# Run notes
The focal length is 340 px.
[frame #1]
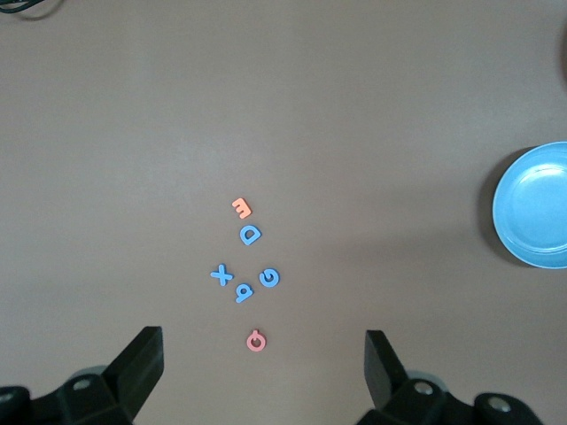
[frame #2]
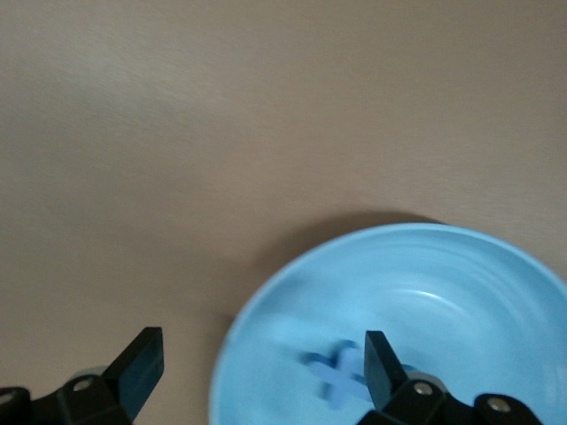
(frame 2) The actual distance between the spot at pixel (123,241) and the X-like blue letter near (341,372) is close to 5.5 inches.
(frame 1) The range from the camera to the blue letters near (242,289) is 23.6 inches.
